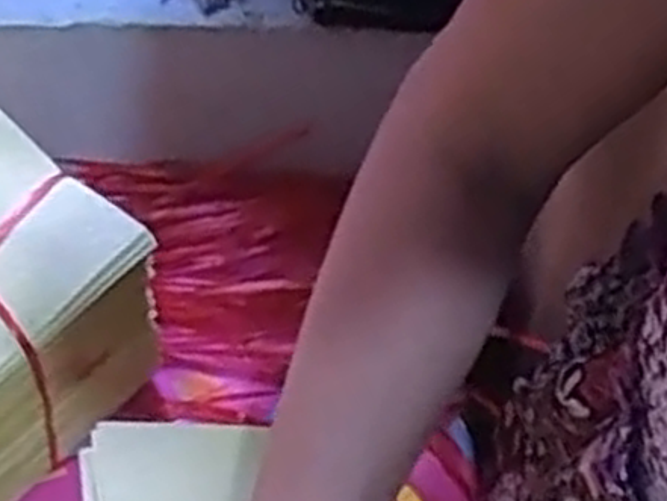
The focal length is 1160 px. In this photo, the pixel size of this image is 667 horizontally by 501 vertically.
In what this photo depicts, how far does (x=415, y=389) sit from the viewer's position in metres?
0.396

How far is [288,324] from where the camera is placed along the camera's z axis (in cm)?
67.7

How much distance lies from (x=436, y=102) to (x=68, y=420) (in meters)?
0.313

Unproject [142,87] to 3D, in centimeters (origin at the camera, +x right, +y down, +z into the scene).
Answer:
(-11.3, -9.6, 70.3)

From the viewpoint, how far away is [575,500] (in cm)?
38.1

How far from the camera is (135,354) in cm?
62.7

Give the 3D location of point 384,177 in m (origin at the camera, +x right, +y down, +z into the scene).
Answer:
(0.018, -0.025, 0.403)

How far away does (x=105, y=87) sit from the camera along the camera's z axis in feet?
2.310

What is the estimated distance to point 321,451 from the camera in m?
0.391

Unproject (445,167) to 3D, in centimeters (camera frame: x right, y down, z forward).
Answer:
(3.7, -2.7, 38.8)

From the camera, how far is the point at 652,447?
318mm

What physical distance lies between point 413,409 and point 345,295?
0.046 m

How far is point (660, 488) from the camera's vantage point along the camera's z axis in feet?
1.042

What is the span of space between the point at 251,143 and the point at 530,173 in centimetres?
35.9

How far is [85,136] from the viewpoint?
739 mm
